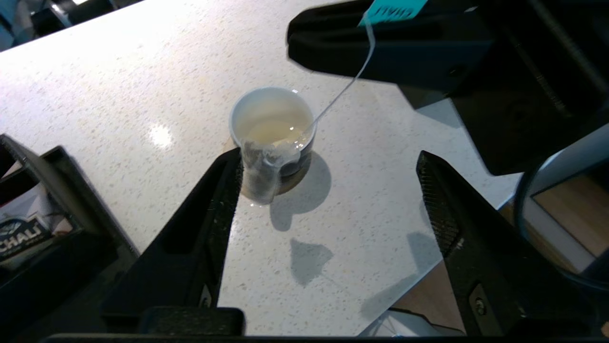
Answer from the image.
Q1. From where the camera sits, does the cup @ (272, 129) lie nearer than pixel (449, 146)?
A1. Yes.

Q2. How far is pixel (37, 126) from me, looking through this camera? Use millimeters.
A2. 401 mm.

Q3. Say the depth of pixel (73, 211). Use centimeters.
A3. 30.3 cm.

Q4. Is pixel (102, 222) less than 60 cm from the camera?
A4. Yes.

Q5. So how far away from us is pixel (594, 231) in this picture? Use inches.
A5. 45.7 in.

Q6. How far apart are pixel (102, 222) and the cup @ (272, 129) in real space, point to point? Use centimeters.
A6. 22.2 cm.

